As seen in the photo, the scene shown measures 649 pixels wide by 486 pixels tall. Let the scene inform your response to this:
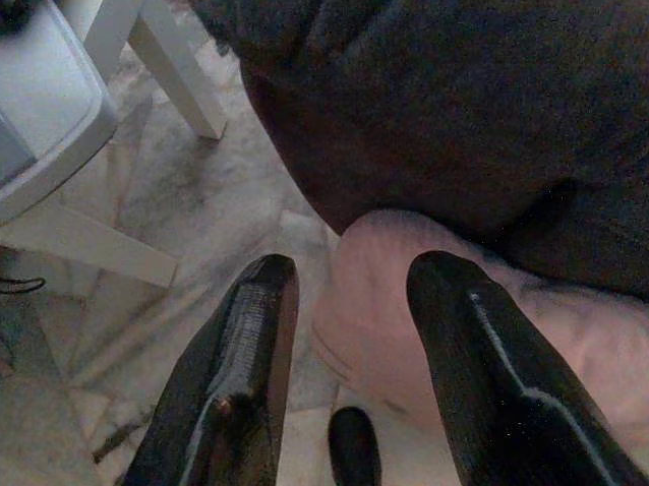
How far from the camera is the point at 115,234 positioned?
53.4 cm

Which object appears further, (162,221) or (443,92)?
(162,221)

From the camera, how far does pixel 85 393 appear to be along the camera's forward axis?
0.69 meters

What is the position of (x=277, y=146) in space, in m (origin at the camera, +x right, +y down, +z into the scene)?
(-0.038, -0.078, 0.335)

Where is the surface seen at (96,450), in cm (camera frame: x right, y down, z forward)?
(-36.7, 33.4, 66.4)

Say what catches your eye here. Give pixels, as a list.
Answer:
- pillow (406, 313)

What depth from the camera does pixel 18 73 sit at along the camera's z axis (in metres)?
0.33

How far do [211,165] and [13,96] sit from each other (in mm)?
460

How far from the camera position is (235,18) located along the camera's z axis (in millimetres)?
140

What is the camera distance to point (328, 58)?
5.48 inches

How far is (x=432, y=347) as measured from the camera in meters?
0.09

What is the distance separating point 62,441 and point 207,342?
79.5cm

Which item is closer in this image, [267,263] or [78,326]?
[267,263]

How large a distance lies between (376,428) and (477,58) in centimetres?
61.0

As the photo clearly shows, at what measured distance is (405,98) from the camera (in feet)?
0.48

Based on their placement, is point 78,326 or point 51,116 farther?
point 78,326

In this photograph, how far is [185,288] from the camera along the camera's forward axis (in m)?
0.72

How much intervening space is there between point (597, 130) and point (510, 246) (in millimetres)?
237
